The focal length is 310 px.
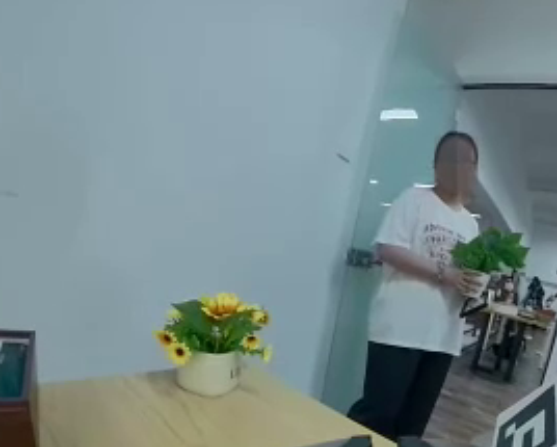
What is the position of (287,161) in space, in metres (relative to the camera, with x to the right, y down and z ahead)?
(0.029, -0.218, 1.132)

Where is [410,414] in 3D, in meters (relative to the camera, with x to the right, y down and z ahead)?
(0.526, 0.820, 1.090)

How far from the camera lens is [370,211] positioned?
1392mm

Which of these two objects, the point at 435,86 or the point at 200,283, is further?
the point at 435,86

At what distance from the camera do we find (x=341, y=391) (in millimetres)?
1263

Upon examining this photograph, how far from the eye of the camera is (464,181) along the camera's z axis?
1.131 metres

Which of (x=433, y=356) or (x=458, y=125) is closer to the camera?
(x=433, y=356)

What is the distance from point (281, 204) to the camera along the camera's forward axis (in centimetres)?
113.6

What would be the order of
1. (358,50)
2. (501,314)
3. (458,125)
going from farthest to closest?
(501,314)
(458,125)
(358,50)

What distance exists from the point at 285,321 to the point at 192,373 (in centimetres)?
69.9

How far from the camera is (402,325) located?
41.33 inches

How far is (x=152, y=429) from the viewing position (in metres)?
0.397

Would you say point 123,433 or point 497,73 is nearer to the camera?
point 123,433

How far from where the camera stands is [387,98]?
140.7 centimetres

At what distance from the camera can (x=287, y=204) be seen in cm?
115.2

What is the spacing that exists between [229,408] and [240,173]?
27.91 inches

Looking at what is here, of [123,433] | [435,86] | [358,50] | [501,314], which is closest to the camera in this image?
[123,433]

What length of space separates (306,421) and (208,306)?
0.258 m

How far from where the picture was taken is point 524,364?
2.448m

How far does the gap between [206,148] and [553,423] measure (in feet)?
3.201

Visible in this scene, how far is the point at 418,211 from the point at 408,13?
3.491 feet

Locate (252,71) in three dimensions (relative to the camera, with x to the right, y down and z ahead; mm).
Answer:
(-97, -476, 1006)

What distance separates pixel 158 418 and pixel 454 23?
278.4 cm
